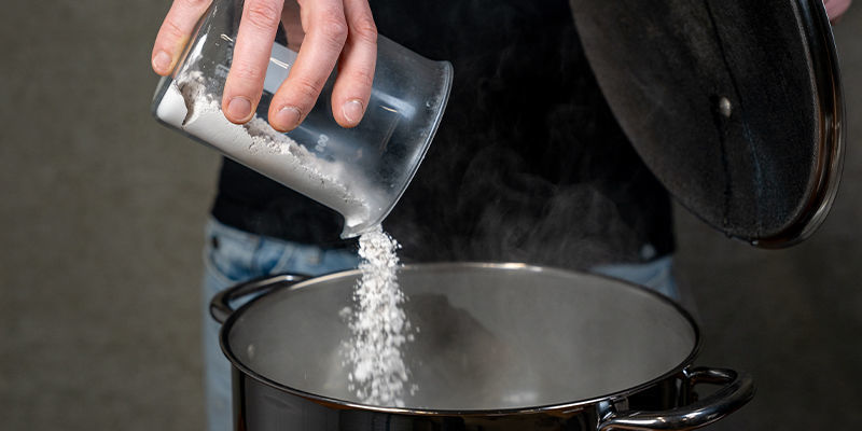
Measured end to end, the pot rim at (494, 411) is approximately 0.212 meters.
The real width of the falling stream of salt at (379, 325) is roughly 0.034 meters.
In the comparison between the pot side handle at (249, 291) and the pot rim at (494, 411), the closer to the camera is the pot rim.
